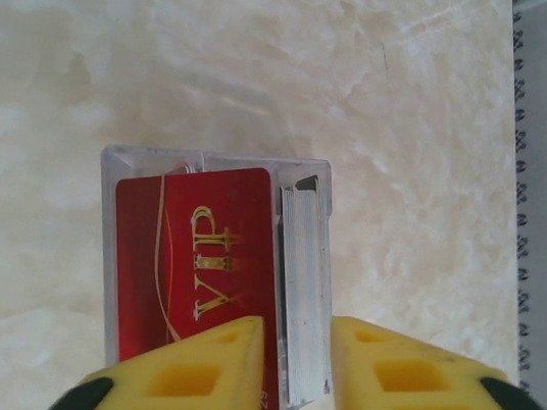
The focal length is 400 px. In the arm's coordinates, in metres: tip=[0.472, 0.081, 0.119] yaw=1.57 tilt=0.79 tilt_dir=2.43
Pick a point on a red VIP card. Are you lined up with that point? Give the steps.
Red VIP card: pixel (194, 233)
Going straight down, the gripper lands at: (292, 333)
Error right in the picture ~ -0.017 m
Error up in the picture ~ 0.024 m
Picture right, in the arm's axes = (cos(yaw), sin(yaw)) = (cos(1.57), sin(1.57)) = (0.001, 1.000)
Picture up, in the arm's axes = (-sin(yaw), cos(yaw)) = (-1.000, 0.001)
Move = error right * picture right + error up * picture up = -0.017 * (0.001, 1.000) + 0.024 * (-1.000, 0.001) = (-0.024, -0.017) m
New position = tip + move = (0.472, 0.081) + (-0.024, -0.017) = (0.448, 0.064) m
Distance to move = sqrt((-0.024)**2 + (-0.017)**2) = 0.029 m
Lined up (within 0.02 m)? 0.029 >= 0.02, so no
